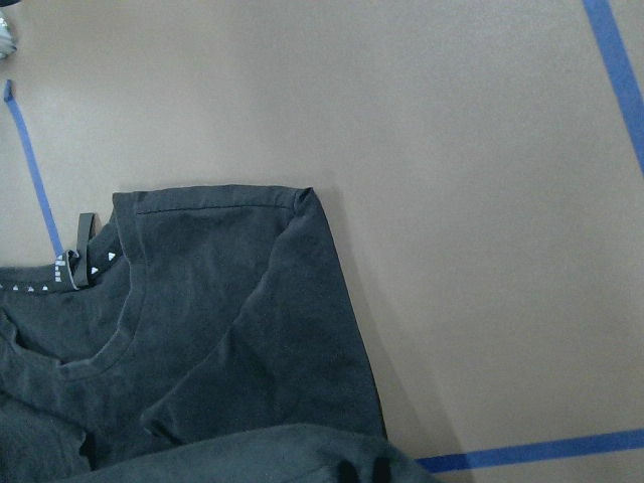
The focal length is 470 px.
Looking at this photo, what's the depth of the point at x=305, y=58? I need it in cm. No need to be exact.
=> I'd estimate 28 cm.
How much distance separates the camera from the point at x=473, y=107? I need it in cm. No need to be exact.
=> Close to 25 cm.
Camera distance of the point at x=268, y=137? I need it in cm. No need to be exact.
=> It's about 29 cm away.
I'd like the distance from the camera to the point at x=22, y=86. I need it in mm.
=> Roughly 373 mm from the viewpoint.
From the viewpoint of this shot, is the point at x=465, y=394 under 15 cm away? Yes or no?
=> no
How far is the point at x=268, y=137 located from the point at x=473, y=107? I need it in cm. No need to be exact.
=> Just about 12 cm.
